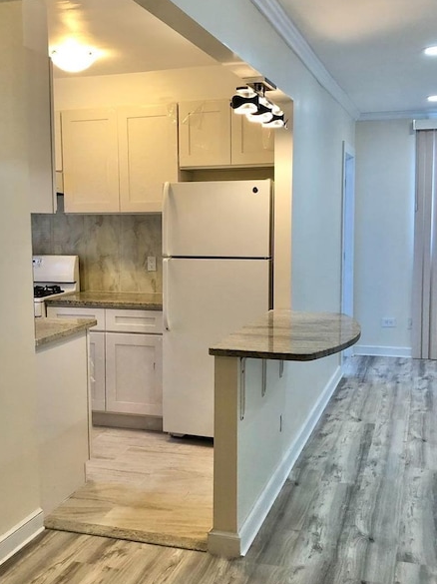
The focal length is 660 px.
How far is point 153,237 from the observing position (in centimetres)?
495

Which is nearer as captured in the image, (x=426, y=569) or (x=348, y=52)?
(x=426, y=569)

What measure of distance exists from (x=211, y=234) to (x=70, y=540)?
202 centimetres

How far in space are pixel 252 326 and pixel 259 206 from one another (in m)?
1.11

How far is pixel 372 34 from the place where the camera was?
12.4ft

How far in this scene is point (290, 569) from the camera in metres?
2.66

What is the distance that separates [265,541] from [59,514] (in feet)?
3.29

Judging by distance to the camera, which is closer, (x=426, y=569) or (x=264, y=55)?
(x=426, y=569)

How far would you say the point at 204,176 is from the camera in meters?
4.64

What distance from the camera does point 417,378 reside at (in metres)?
6.02

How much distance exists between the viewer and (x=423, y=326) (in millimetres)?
6814

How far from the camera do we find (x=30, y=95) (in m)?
2.75

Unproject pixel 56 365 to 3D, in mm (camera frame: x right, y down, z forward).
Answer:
(-781, 356, 3129)

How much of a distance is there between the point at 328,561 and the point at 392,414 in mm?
2334

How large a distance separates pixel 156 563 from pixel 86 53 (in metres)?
2.85

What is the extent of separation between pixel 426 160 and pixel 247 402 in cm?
459

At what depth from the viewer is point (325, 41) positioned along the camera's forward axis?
389 cm

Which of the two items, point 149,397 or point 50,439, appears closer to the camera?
point 50,439

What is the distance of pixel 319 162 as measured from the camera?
15.6 ft

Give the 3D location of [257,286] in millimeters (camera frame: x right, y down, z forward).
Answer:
(239, -37, 4039)

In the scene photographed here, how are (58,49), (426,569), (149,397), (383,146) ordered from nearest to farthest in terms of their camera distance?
1. (426,569)
2. (58,49)
3. (149,397)
4. (383,146)

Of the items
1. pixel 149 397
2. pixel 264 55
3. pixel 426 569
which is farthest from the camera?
pixel 149 397

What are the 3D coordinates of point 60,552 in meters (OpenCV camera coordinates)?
(-0.67, 1.10, 2.74)
